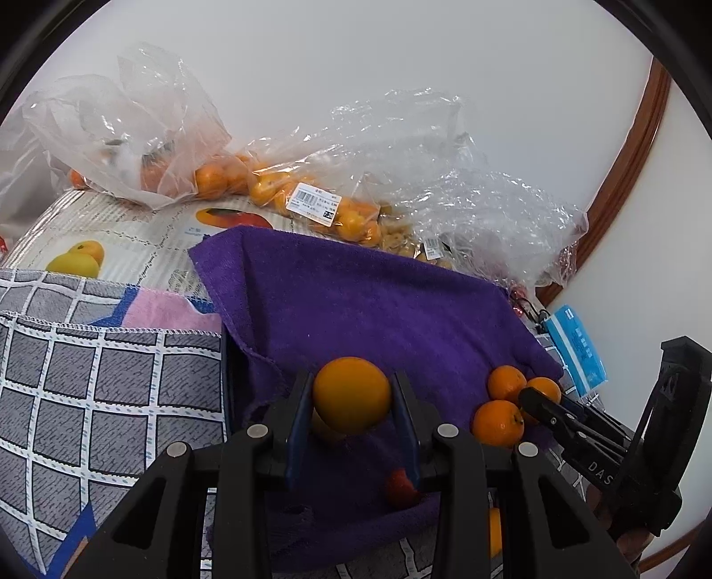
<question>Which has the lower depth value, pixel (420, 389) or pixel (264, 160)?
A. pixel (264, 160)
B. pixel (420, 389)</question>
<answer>B</answer>
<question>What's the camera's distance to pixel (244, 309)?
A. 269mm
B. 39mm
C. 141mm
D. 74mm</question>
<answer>C</answer>
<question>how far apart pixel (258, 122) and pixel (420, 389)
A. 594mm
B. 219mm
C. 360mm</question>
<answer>C</answer>
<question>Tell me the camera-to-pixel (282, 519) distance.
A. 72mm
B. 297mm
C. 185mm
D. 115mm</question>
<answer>A</answer>
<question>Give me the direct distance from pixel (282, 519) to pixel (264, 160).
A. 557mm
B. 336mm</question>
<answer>B</answer>
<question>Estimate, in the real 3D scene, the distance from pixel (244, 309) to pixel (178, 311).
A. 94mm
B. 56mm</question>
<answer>B</answer>
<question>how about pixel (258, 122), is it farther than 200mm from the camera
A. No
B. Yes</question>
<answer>B</answer>
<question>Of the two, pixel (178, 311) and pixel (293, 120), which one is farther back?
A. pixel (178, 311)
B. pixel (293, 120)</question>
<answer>B</answer>
